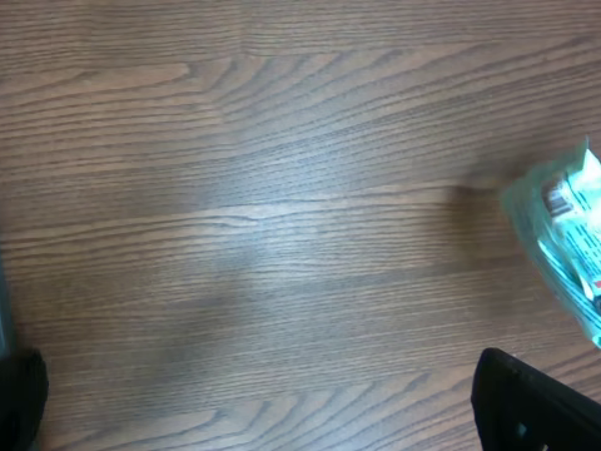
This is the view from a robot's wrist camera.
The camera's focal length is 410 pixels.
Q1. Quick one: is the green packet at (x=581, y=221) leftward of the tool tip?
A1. No.

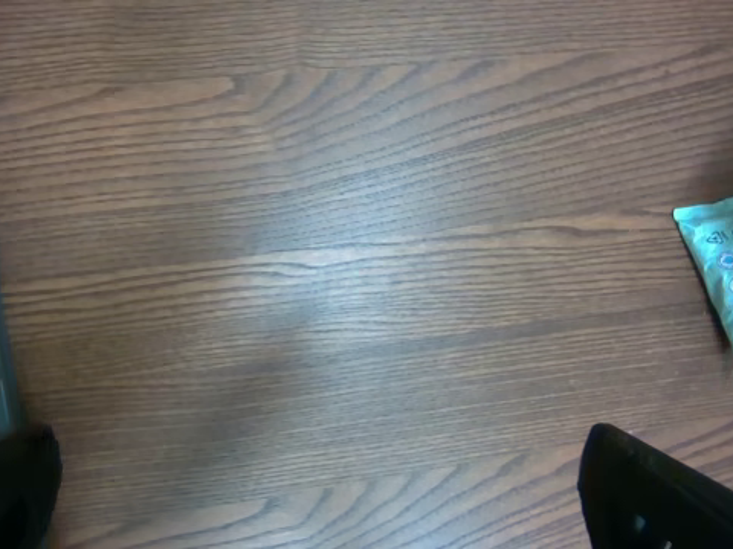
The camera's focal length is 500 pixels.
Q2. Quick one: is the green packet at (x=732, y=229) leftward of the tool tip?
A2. No.

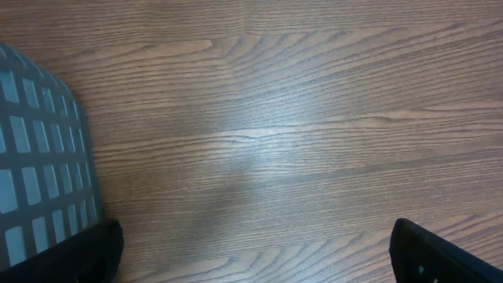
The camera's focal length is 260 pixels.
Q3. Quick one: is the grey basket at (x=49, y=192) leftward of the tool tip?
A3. Yes.

